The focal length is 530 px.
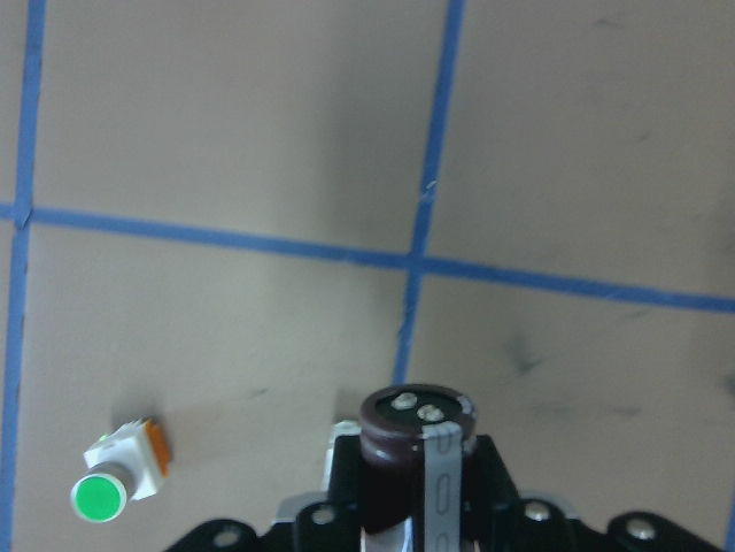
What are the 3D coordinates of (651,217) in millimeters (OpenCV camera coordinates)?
(168, -34, 320)

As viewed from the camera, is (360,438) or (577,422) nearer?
(360,438)

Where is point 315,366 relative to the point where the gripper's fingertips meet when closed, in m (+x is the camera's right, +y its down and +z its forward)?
(-0.047, -0.003, 0.163)

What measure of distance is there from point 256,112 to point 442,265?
0.458 feet

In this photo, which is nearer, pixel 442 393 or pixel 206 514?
pixel 442 393

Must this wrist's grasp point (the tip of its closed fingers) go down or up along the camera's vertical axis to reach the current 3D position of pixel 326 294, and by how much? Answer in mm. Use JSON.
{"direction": "up", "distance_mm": 47}

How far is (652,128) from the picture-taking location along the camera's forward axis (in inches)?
12.32

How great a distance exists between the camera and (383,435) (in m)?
0.138

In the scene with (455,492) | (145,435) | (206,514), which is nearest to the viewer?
(455,492)

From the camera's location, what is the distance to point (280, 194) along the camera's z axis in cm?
31.0

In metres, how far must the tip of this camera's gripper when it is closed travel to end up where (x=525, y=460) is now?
0.205

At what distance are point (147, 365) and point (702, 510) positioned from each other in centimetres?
36.7

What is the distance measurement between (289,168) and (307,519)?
230mm

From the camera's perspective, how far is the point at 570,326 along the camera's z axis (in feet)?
1.071

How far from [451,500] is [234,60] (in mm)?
261

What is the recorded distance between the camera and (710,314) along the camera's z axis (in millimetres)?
329

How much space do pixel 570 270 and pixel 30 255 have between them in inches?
12.58

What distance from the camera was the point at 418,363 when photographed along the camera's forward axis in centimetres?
32.6

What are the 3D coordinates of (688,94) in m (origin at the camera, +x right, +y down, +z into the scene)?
(0.186, -0.106, 0.311)

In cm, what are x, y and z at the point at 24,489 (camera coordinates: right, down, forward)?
(-21.6, 13.3, 32.8)

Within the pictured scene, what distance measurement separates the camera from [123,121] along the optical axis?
301 millimetres

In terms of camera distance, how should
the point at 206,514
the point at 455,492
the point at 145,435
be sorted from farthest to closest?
the point at 206,514 > the point at 145,435 > the point at 455,492

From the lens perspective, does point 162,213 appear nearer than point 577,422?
Yes

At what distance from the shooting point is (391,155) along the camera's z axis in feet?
1.014

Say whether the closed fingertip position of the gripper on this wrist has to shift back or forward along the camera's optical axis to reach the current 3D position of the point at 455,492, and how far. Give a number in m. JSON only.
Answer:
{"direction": "back", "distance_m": 0.025}

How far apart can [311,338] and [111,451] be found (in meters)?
0.128

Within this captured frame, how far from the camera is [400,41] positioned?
0.987 ft
